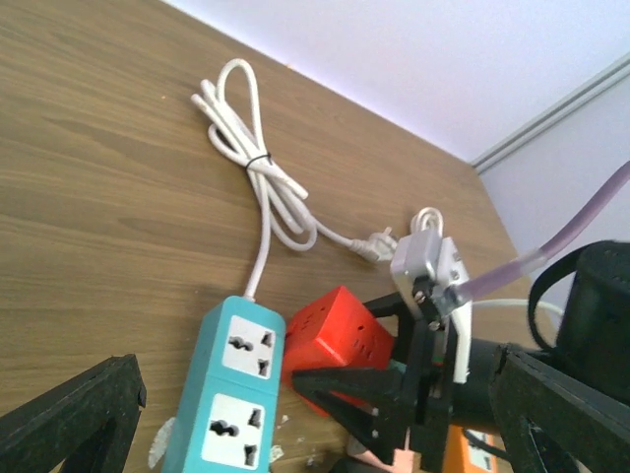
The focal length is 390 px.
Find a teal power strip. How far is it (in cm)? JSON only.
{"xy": [221, 434], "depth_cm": 20.8}
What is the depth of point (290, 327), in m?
0.284
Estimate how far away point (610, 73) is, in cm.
69.3
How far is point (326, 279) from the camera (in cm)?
36.4
